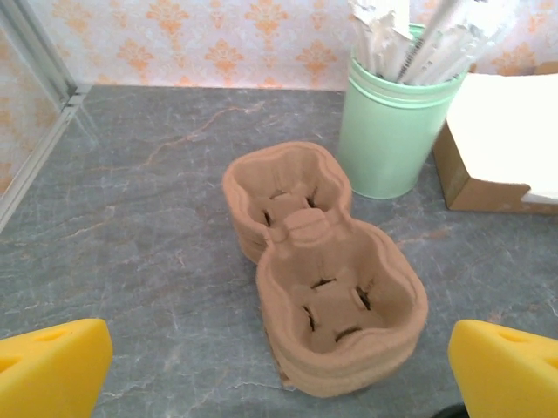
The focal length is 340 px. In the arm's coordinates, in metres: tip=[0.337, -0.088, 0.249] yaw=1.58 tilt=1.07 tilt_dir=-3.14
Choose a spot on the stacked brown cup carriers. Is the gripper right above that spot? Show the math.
Stacked brown cup carriers: at (327, 279)
Spot straight below the gripper: (279, 415)
Gap right in the image ~ 0.040 m
Gap up in the image ~ 0.091 m
Image right, in the arm's axes = (cos(yaw), sin(yaw)) = (cos(1.58), sin(1.58)) = (-0.009, 1.000)
Image up, in the arm's axes = (-sin(yaw), cos(yaw)) = (-1.000, -0.009)
Move = gap right * image right + gap up * image up = 0.040 * (-0.009, 1.000) + 0.091 * (-1.000, -0.009) = (-0.091, 0.039) m
New position = tip + move = (0.337, -0.088) + (-0.091, 0.039) = (0.246, -0.049) m
Length of the move = sqrt((-0.091)**2 + 0.039**2) = 0.099 m
Lined up (within 0.02 m)? 0.099 >= 0.02, so no
